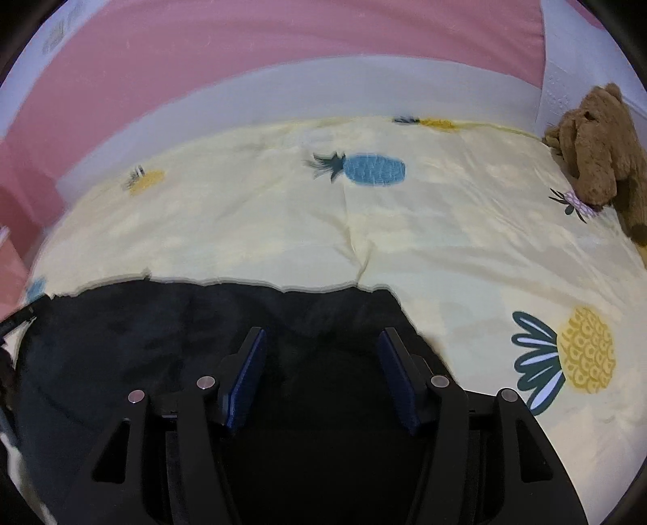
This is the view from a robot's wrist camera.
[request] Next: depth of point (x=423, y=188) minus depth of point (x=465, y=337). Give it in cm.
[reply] About 15.0 centimetres.
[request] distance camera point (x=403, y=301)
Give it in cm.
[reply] 22.1 centimetres.
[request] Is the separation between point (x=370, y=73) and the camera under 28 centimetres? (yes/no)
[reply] No
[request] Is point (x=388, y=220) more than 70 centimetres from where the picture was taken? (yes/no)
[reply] No
